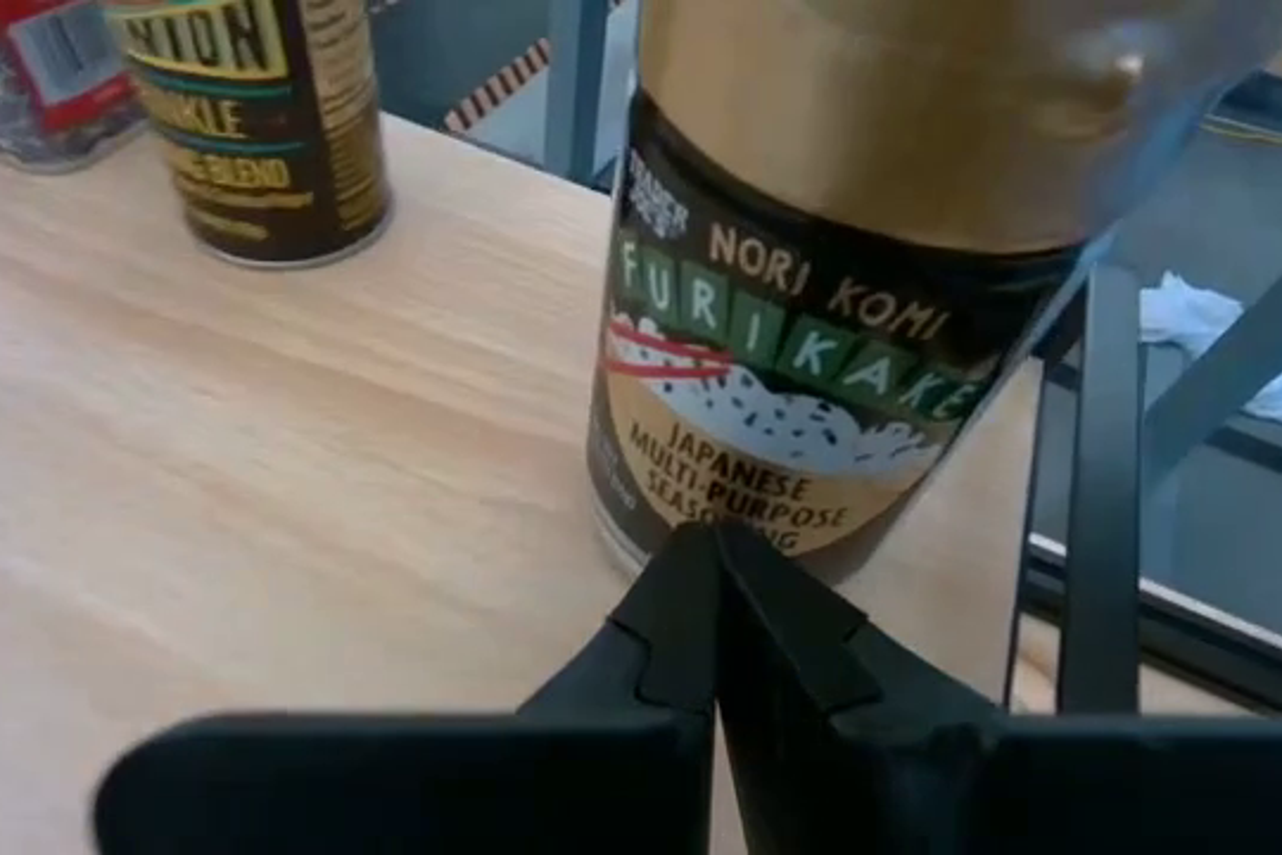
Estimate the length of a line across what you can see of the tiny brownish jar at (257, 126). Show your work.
True size ≈ 4.3 cm
Endpoints: (162, 138), (379, 111)
Size in the image = √((379 - 162)² + (138 - 111)²) = 219 px
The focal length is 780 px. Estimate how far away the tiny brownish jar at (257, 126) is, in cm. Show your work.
Distance from the camera = focal length × true size / size in the image = 780 × 4.3 / 219 = 15.3 cm
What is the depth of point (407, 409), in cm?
16.3
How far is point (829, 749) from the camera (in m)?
0.063
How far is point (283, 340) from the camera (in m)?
0.170
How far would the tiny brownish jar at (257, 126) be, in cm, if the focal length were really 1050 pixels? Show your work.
Distance from the camera = focal length × true size / size in the image = 1050 × 4.3 / 219 = 20.6 cm
